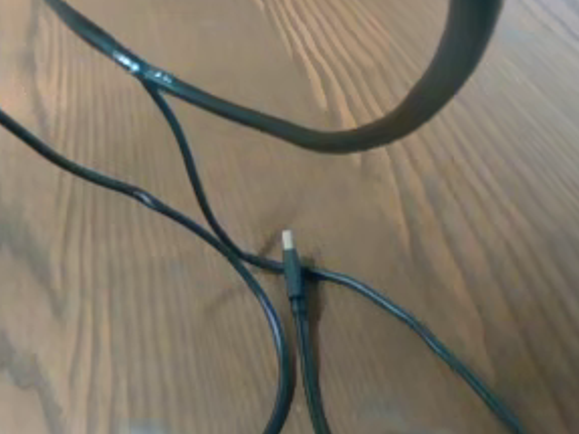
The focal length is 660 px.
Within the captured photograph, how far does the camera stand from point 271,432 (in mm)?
269

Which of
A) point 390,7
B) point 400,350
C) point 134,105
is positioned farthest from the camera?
point 390,7

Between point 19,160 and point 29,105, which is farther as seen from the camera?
point 29,105

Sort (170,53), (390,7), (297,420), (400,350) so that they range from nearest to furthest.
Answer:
(297,420)
(400,350)
(170,53)
(390,7)

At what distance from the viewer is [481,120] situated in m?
0.428

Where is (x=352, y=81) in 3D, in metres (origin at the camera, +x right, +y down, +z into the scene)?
(0.043, -0.094, 0.469)

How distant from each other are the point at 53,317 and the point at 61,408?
0.055 metres

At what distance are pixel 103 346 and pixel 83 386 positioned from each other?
2.3 cm

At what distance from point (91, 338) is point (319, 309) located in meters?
0.112

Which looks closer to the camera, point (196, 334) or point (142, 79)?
point (196, 334)

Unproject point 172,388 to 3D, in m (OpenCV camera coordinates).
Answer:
(-0.053, 0.078, 0.289)

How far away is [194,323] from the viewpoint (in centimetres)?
31.6

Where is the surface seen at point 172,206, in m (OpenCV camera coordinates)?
(-0.069, -0.006, 0.382)

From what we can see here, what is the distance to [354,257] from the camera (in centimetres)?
34.4

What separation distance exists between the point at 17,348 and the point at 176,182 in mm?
138

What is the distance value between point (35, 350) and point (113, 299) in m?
0.046

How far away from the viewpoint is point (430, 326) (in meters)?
0.309

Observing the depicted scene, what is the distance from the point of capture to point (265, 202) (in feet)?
1.243

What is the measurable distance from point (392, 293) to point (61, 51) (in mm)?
355

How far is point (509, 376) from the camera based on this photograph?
0.287 meters

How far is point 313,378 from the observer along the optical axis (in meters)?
0.289

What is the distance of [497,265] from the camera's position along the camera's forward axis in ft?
1.101
